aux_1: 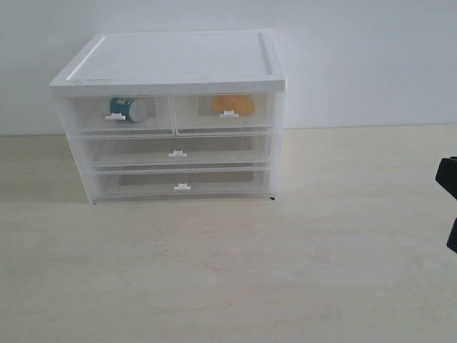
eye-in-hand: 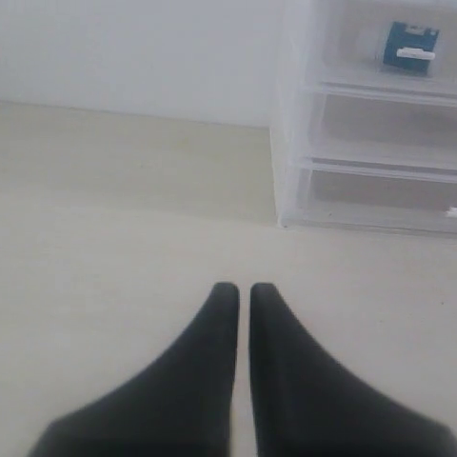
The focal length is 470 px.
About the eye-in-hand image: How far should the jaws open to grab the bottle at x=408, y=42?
41mm.
